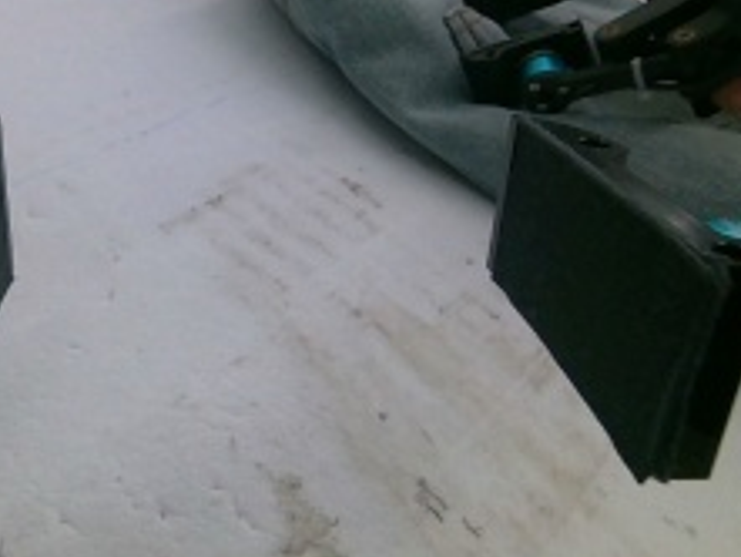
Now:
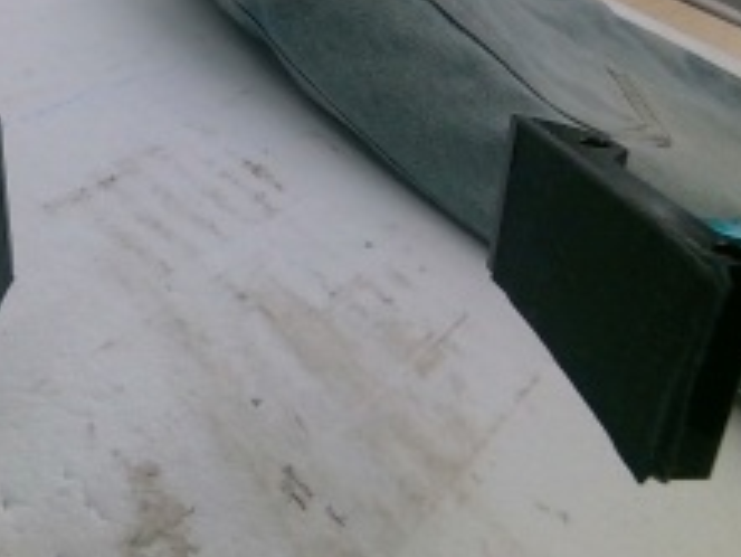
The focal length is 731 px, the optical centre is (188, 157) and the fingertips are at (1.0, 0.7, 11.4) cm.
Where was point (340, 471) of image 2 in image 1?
[471, 484]
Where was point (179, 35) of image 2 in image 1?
[262, 54]
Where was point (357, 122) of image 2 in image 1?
[436, 145]
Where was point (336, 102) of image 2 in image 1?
[415, 126]
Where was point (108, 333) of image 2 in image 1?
[237, 350]
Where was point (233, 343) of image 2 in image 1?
[354, 359]
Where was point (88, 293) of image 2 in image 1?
[213, 310]
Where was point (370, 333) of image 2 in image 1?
[482, 349]
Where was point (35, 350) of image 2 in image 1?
[170, 366]
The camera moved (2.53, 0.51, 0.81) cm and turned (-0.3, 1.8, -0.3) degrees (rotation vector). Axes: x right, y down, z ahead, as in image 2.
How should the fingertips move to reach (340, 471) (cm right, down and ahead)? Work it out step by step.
In image 1: (471, 484)
Lens distortion: small
With the camera's turn undone = (471, 484) rotated by (0.3, -1.8, 0.3) degrees = (443, 477)
Shift in x = 443 - 340 = 103 px
Pixels from centre = 443 - 188 = 255 px
Depth = (focal length · move right - pixels from centre · move ahead) / shift = (731 · 2.53 - 255 · 0.81) / 103 = (1849.43 - 206.55) / 103 = 1642.88 / 103 = 16.0 cm
Right of the camera = (x - centre x) · depth / focal length = (340 - 188) · 16.0 / 731 = 3.3 cm
Down from the camera = (y - centre y) · depth / focal length = (471 - 157) · 16.0 / 731 = 6.9 cm
Offset = (right, down, depth) - fingertips = (3.3, 6.9, 16.0) - (1.0, 0.7, 11.4) = (2.3, 6.2, 4.6) cm
Would closing now pinch that exact spot? no
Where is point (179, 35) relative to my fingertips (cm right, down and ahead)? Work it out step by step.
In image 1: (262, 54)
Lens distortion: small
With the camera's turn undone = (262, 54) rotated by (0.3, -1.8, 0.3) degrees = (239, 51)
Shift in x = 239 - 179 = 60 px
Pixels from centre = 239 - 188 = 51 px
Depth = (focal length · move right - pixels from centre · move ahead) / shift = (731 · 2.53 - 51 · 0.81) / 60 = (1849.43 - 41.31) / 60 = 1808.12 / 60 = 30.1 cm
Right of the camera = (x - centre x) · depth / focal length = (179 - 188) · 30.1 / 731 = -0.4 cm
Down from the camera = (y - centre y) · depth / focal length = (35 - 157) · 30.1 / 731 = -5.0 cm
Offset = (right, down, depth) - fingertips = (-0.4, -5.0, 30.1) - (1.0, 0.7, 11.4) = (-1.4, -5.7, 18.7) cm
Would closing now pinch that exact spot? no
